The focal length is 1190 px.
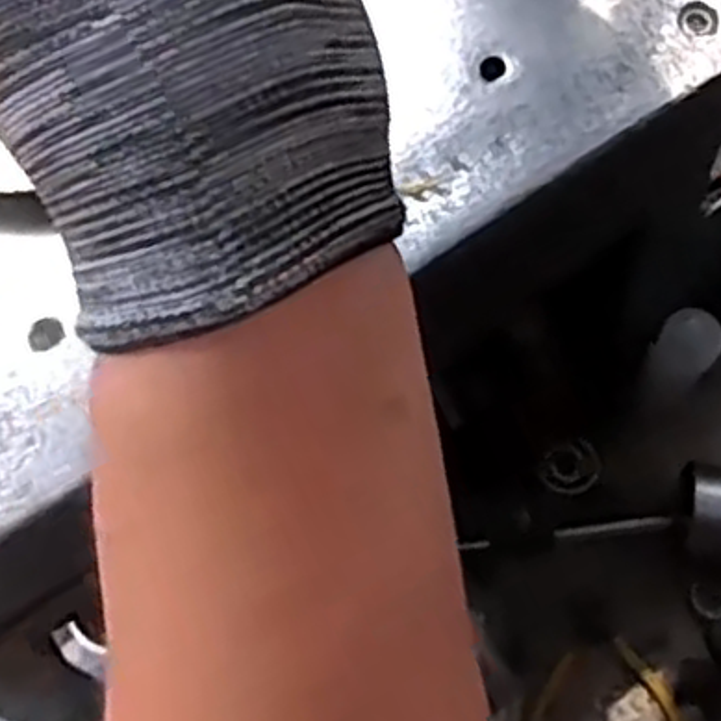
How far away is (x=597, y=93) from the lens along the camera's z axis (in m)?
0.528

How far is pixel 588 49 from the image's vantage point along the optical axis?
0.538m

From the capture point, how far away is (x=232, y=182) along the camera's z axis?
0.195 metres

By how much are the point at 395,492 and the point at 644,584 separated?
2.296 feet

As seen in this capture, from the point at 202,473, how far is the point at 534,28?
38.4 centimetres

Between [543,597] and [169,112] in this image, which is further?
[543,597]

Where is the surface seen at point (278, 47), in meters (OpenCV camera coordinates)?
(-0.014, -0.052, 0.193)

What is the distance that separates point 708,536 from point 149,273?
71.7 cm

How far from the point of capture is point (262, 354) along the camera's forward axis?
0.216 metres

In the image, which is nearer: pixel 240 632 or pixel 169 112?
pixel 169 112

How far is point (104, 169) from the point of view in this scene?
19.4 centimetres

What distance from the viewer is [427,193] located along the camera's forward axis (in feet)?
1.681

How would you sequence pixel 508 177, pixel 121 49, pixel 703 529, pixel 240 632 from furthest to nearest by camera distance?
pixel 703 529 > pixel 508 177 > pixel 240 632 > pixel 121 49

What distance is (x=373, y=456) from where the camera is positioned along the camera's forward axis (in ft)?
0.781

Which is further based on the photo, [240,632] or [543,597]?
[543,597]

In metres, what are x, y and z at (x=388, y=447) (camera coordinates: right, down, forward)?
(0.006, 0.017, 0.240)

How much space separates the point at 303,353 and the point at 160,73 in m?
0.061

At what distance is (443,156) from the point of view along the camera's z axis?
1.703 ft

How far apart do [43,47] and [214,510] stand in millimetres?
87

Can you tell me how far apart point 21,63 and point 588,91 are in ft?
1.256

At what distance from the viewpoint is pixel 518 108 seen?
0.525 meters

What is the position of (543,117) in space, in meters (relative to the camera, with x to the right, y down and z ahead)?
(0.082, -0.109, 0.523)

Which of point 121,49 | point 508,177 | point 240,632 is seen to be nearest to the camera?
point 121,49
